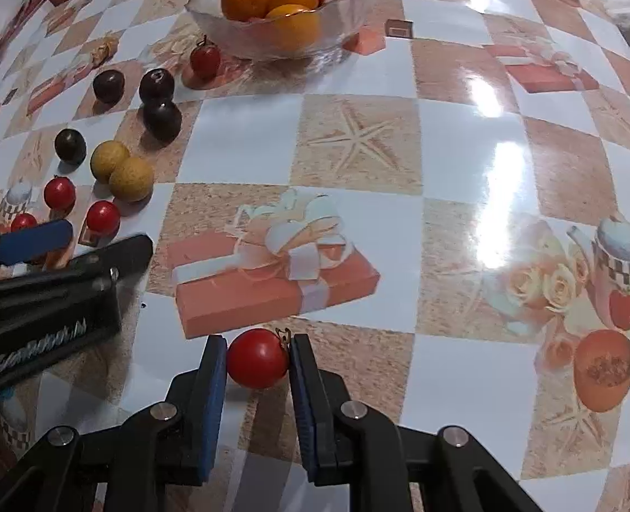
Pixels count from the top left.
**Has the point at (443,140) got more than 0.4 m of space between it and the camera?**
no

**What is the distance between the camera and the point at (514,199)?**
15.4 cm

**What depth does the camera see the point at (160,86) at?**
18.6 cm

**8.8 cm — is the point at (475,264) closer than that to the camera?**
no

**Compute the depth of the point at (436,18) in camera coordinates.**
20.2 cm

